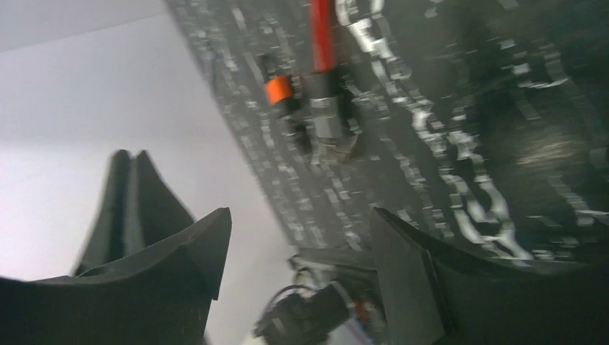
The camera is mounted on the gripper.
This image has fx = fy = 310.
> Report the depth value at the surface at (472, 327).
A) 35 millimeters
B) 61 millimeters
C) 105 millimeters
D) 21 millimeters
B
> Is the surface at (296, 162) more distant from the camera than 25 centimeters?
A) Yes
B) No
A
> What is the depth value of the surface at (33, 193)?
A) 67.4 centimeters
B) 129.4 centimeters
A
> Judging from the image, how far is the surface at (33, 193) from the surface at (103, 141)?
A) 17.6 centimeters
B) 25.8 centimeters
A
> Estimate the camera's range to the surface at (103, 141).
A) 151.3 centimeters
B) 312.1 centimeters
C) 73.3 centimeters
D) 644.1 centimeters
C
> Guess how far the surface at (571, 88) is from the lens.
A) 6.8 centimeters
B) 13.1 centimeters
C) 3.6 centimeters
B
